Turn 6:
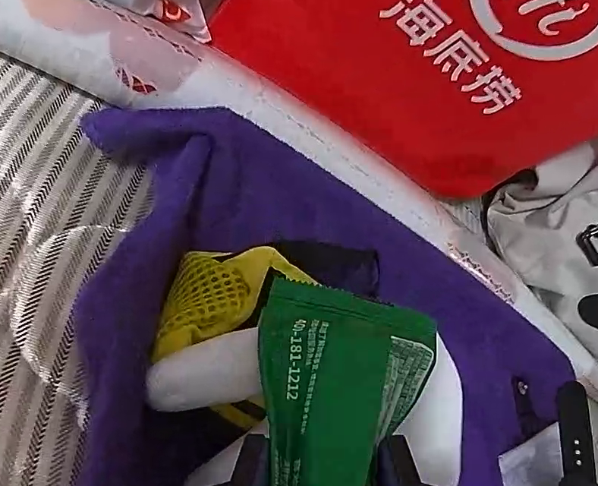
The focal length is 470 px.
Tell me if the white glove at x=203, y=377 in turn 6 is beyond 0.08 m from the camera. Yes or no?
Yes.
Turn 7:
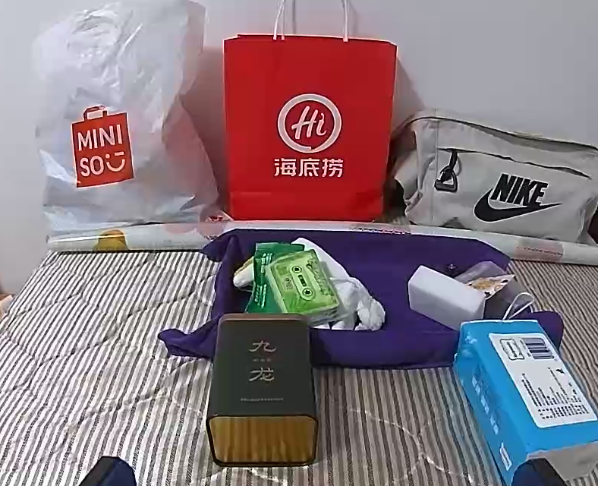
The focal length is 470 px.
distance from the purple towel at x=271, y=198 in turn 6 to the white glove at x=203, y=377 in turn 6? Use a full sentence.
The distance from the purple towel at x=271, y=198 in turn 6 to the white glove at x=203, y=377 in turn 6 is 0.093 m.
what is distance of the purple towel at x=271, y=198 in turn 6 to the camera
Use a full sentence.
The purple towel at x=271, y=198 in turn 6 lies at roughly 0.197 m from the camera.
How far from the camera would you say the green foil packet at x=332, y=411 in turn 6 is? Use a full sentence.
The green foil packet at x=332, y=411 in turn 6 sits 0.112 m from the camera.
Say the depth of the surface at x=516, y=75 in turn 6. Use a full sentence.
From the lens, the surface at x=516, y=75 in turn 6 is about 0.238 m away.
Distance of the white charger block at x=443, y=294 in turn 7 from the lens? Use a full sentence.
Relative to the camera, the white charger block at x=443, y=294 in turn 7 sits at a depth of 0.466 m.
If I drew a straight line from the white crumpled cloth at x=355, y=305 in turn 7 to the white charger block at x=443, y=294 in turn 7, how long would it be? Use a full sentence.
The distance from the white crumpled cloth at x=355, y=305 in turn 7 to the white charger block at x=443, y=294 in turn 7 is 0.092 m.
